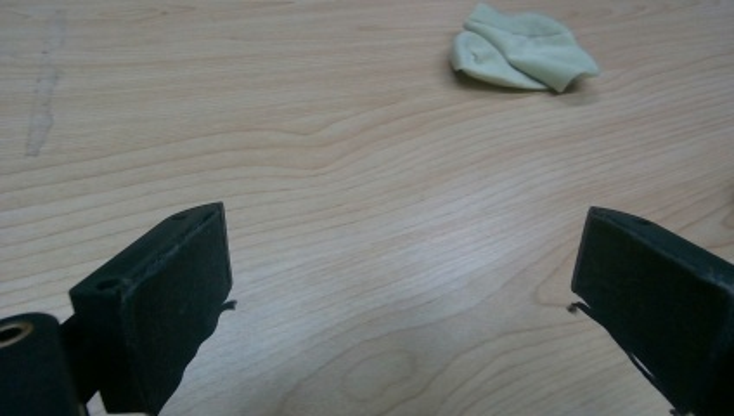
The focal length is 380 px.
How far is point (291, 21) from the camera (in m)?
0.275
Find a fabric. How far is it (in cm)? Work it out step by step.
Location: (535, 47)
Edges: (458, 38), (596, 64)
Apparent span = √((596 - 458)² + (64 - 38)²) = 140 px
Actual span ≈ 9.2 cm
Distance from the camera = focal length · actual span / apparent span = 380 · 9.2 / 140 = 25.0 cm
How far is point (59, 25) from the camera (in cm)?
24.1
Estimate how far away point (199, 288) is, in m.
0.079
